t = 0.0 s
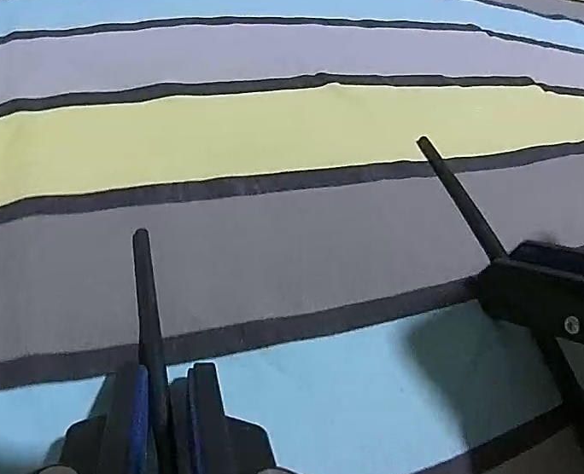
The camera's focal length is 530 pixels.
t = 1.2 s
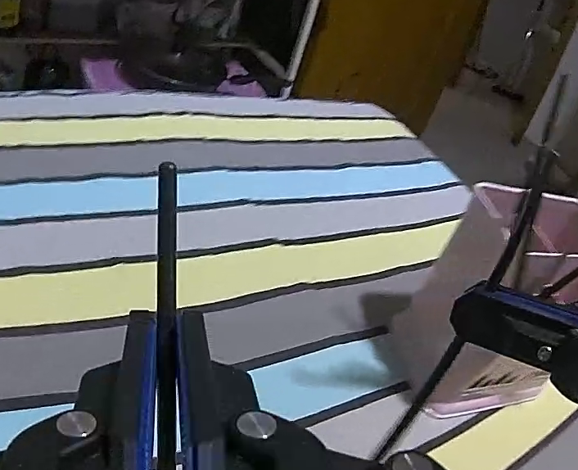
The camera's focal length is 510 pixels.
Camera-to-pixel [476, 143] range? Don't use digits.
two hundred seventy-five centimetres
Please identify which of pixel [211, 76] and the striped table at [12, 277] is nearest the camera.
the striped table at [12, 277]
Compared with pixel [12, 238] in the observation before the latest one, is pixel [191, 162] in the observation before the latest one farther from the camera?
yes
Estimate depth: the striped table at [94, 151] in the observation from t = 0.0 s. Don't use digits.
sixteen centimetres
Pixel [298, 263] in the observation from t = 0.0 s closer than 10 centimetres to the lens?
no
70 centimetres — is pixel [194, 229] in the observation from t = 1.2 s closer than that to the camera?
yes
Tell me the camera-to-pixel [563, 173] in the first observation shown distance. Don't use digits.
twenty-two centimetres
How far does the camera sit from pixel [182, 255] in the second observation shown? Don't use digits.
thirty-eight centimetres
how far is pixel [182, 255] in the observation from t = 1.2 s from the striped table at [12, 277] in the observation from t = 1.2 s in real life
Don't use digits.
thirteen centimetres
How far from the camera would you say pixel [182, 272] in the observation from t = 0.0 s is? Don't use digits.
fourteen centimetres
